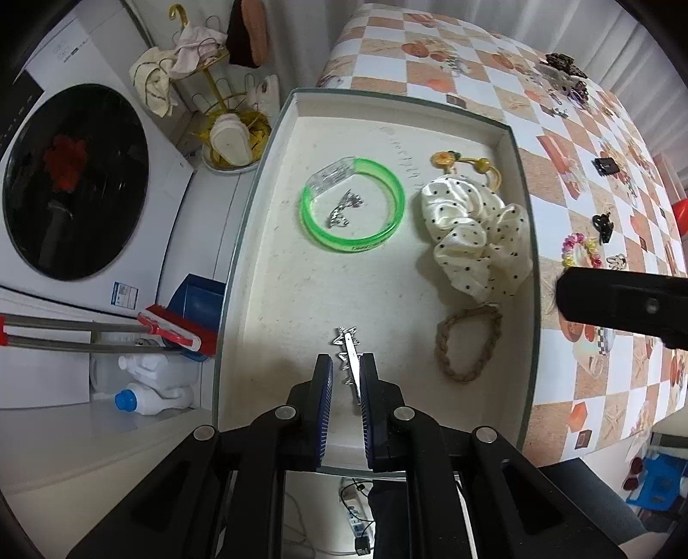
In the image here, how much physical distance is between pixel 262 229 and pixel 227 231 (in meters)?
0.724

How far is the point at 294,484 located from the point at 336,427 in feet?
2.346

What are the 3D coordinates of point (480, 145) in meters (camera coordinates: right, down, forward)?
(0.135, -0.150, 0.214)

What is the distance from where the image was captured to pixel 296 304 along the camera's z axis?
0.185 m

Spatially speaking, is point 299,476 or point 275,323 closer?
point 275,323

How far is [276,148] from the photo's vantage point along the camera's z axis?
0.188 m

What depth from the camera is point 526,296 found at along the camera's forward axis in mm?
164

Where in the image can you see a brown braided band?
(469, 344)

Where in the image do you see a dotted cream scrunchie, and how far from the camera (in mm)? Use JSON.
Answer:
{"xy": [477, 234], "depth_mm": 157}

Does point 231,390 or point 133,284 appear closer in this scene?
point 231,390

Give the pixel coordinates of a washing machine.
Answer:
[69, 181]

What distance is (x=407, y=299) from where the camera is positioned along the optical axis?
184 mm

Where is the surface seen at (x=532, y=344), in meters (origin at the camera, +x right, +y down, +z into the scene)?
(0.130, 0.036, 0.151)

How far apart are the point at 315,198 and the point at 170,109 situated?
0.716 meters

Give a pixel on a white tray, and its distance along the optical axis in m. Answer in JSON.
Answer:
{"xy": [267, 181], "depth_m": 0.186}

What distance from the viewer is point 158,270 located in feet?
2.403

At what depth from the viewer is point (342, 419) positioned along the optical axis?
0.562ft

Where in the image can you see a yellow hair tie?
(467, 162)

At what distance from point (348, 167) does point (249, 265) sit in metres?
0.107

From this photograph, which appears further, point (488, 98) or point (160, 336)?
point (160, 336)

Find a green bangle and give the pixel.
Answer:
[354, 209]

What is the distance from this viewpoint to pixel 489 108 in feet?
0.756

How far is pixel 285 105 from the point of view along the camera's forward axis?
0.611 feet
